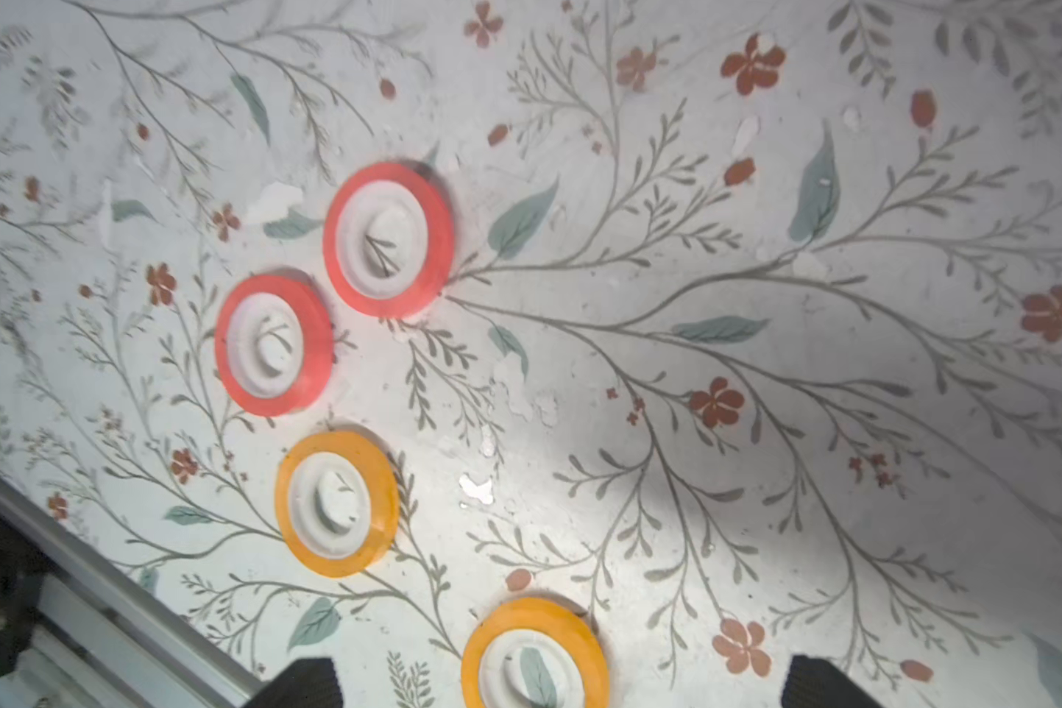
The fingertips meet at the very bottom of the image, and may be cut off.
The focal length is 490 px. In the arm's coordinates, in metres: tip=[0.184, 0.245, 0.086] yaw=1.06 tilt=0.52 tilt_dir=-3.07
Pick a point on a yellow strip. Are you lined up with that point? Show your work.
Yellow strip: pixel (539, 614)
Where the gripper would land: (631, 556)
Error right in the picture ≈ -0.033 m
Error up in the picture ≈ -0.022 m
Picture right, in the arm's axes = (cos(yaw), sin(yaw)) = (cos(1.06), sin(1.06)) = (0.489, 0.872)
Picture up, in the arm's axes = (-sin(yaw), cos(yaw)) = (-0.872, 0.489)
Move = error right × picture right + error up × picture up = -0.033 × (0.489, 0.872) + (-0.022) × (-0.872, 0.489) = (0.003, -0.040) m
New position = tip + move = (0.184, 0.245) + (0.003, -0.040) = (0.187, 0.205) m
Distance to move = √(0.003² + (-0.040)²) = 0.040 m
Lined up (within 0.02 m)? 0.040 ≥ 0.02, so no
